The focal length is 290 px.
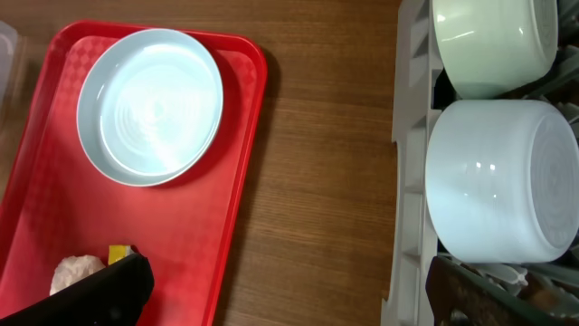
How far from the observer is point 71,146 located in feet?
1.206

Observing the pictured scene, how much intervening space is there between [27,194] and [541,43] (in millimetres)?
540

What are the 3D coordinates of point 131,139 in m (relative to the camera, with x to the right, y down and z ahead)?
(-0.185, -0.028, 0.348)

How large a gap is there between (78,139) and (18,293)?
199 mm

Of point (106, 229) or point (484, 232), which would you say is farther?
point (106, 229)

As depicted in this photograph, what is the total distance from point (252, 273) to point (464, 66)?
26.4cm

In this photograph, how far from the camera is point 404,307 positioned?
8.58 inches

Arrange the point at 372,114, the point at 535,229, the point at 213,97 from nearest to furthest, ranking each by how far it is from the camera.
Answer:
the point at 535,229, the point at 372,114, the point at 213,97

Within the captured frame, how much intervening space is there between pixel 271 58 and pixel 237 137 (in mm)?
99

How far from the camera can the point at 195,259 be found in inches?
12.53

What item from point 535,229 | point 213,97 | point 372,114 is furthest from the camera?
point 213,97

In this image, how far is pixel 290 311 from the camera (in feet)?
0.971

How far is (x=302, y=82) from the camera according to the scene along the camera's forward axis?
0.325 meters

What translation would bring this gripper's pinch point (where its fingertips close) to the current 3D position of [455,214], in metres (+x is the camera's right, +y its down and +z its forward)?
(0.099, -0.004, 0.076)

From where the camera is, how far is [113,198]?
0.347 meters

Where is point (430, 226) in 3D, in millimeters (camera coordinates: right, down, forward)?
(93, 42, 190)

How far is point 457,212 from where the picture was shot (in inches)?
6.70

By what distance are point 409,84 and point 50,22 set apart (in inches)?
18.72

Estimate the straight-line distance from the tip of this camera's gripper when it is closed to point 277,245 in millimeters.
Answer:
219

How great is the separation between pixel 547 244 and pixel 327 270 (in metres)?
0.184

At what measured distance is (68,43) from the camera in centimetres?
38.4

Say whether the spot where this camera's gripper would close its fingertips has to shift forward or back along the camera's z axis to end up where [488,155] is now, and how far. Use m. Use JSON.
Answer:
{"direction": "forward", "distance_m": 0.066}

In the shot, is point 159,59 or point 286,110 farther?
point 159,59

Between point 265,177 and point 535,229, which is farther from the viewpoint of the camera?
point 265,177

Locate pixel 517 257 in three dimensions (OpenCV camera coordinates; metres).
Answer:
(0.131, 0.054, 0.165)

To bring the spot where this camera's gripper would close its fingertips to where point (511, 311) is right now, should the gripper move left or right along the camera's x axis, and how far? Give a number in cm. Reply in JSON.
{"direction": "right", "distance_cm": 4.7}

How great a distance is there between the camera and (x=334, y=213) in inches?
11.85
